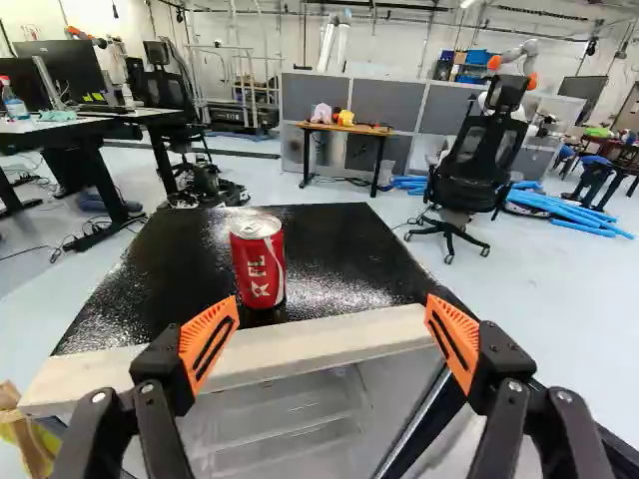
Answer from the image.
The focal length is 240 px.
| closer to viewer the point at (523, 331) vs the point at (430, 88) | the point at (523, 331) |
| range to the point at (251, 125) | 5.15 meters |
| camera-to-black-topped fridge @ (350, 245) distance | 0.44 meters |
